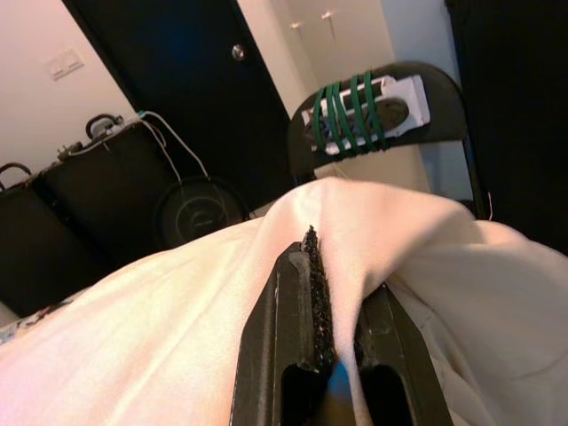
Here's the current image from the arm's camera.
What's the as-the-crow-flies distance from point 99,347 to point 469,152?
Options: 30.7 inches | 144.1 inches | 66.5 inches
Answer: 30.7 inches
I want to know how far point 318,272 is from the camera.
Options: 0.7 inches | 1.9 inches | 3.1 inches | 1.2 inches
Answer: 3.1 inches
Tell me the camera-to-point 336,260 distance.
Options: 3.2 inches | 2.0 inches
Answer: 3.2 inches
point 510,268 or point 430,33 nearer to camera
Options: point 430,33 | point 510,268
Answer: point 510,268
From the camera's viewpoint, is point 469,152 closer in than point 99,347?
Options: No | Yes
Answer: No
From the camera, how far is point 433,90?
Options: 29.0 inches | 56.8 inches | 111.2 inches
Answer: 29.0 inches
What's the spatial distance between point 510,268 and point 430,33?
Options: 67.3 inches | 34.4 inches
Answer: 34.4 inches
